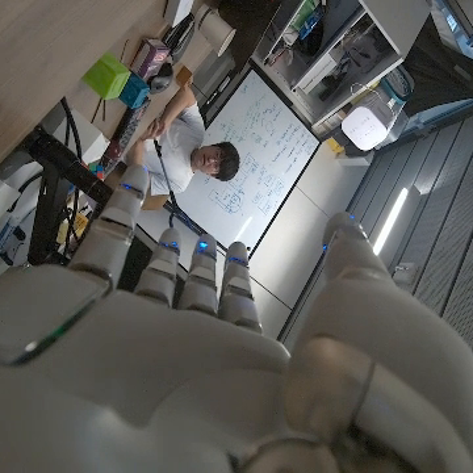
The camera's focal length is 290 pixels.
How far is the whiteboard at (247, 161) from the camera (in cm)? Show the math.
True size ≈ 114.3 cm
Opposite edges: (205, 229), (283, 104)
Size in pixels = sqrt((283 - 205)^2 + (229 - 104)^2) = 147 px
Depth = focal length * true size / size in pixels = 290 * 114.3 / 147 = 225.5 cm
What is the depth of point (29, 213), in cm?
66.7
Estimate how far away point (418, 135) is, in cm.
273.0
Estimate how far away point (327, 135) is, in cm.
262.2
